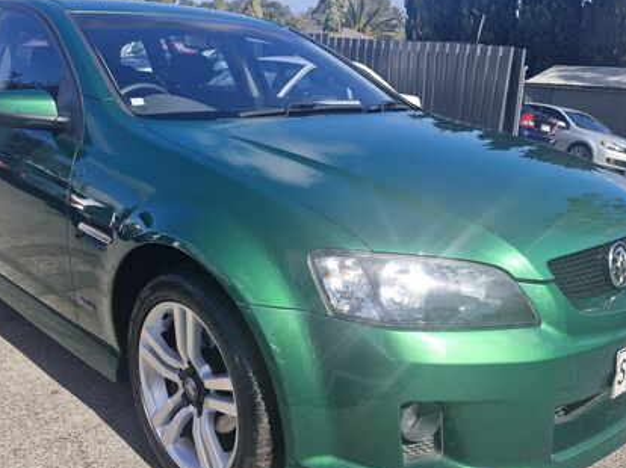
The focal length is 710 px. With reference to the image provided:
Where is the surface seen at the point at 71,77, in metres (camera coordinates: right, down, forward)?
(-0.91, -0.59, 2.67)

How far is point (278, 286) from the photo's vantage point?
5.97 feet

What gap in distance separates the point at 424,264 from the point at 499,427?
1.49 ft

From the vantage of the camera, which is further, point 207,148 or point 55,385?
point 55,385

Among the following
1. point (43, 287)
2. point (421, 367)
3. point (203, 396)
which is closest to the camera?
point (421, 367)

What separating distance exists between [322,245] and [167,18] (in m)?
1.86

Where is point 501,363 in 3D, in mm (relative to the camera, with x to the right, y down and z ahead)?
(464, 319, 1754)

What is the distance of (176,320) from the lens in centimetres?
217

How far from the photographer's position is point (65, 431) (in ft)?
8.63

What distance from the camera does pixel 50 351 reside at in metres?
3.30

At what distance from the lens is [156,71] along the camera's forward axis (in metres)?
2.80

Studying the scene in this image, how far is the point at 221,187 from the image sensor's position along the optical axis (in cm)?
205

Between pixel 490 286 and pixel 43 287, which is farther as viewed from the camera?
pixel 43 287

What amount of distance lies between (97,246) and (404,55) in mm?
11186

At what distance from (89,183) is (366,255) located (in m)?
1.11

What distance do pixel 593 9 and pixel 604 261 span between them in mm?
29157

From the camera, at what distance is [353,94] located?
3376 mm

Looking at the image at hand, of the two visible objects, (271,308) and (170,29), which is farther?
(170,29)

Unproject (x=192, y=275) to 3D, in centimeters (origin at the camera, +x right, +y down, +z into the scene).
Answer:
(-35, 12, 208)

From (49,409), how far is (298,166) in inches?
58.3

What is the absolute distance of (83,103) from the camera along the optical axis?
2561 millimetres

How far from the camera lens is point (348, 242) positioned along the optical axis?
180 cm

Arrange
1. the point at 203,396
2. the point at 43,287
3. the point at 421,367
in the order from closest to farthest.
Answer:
the point at 421,367, the point at 203,396, the point at 43,287
